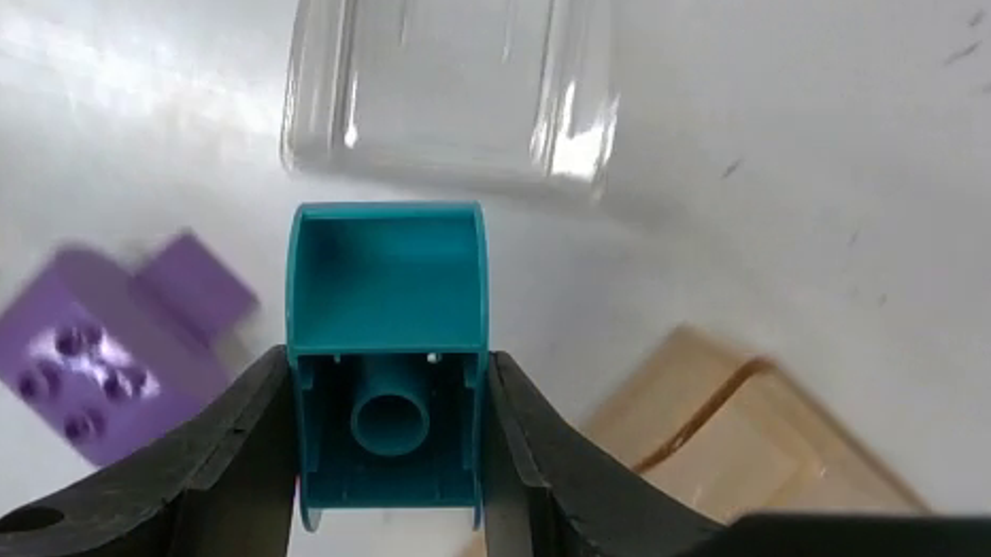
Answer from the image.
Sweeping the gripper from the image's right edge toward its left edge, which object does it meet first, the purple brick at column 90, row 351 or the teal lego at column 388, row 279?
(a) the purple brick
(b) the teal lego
b
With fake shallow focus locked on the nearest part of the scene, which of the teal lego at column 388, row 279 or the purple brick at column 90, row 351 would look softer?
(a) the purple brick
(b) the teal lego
a
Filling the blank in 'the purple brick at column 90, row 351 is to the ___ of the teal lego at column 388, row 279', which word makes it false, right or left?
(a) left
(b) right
b
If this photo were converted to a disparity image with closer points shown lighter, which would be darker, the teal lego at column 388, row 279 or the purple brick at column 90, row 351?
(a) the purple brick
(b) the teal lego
a
